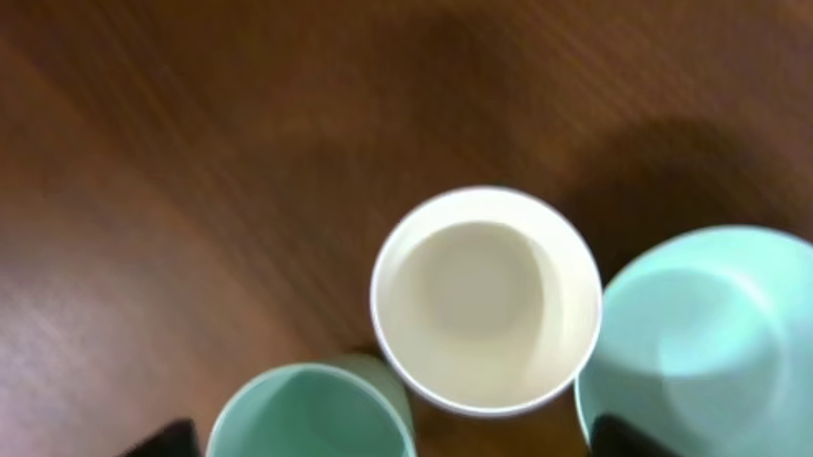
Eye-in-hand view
Which side of the photo is the mint cup near (x=744, y=364) not on, left or right?
Left
If you were moving the mint cup near (x=744, y=364) instead, would you move it right or left, as the camera sees it, to put it dead centre?
Left
